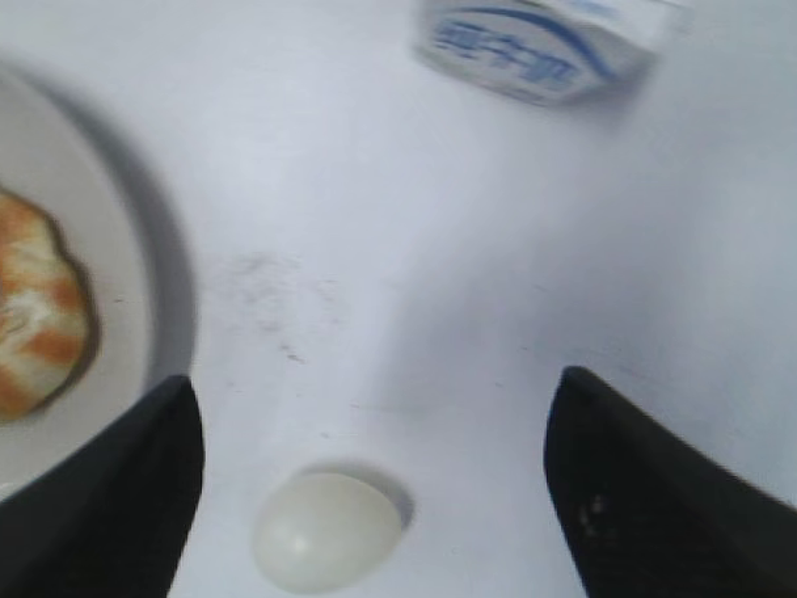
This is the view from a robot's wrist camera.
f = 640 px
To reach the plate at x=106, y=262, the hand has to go left.
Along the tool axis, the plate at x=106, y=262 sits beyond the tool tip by 15.5 cm.
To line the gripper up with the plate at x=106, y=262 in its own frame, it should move 11.0 cm to the left and 2.8 cm down.
